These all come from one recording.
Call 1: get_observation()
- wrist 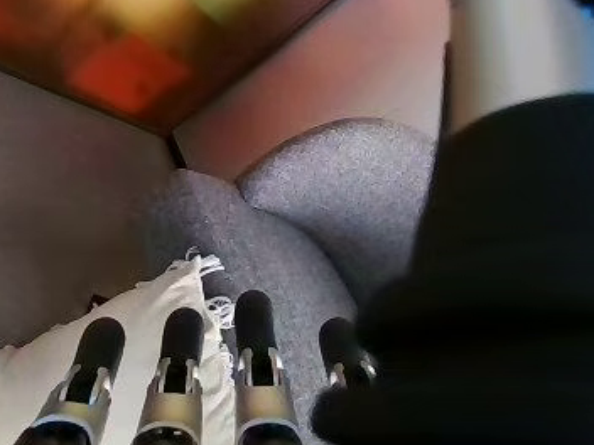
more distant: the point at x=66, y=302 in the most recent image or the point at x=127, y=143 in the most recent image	The point at x=127, y=143 in the most recent image
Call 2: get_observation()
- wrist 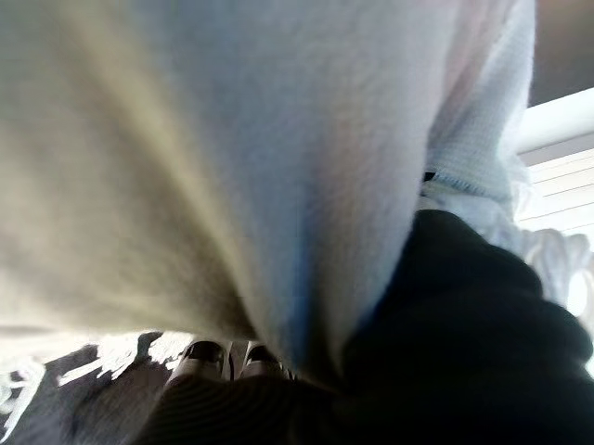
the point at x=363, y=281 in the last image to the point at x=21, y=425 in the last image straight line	0.4 m
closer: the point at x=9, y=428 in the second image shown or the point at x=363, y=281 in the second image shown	The point at x=363, y=281 in the second image shown
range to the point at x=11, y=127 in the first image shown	1.1 m
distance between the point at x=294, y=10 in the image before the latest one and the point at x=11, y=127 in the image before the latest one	0.9 m
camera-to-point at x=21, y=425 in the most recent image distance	0.3 m
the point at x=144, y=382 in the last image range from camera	0.4 m
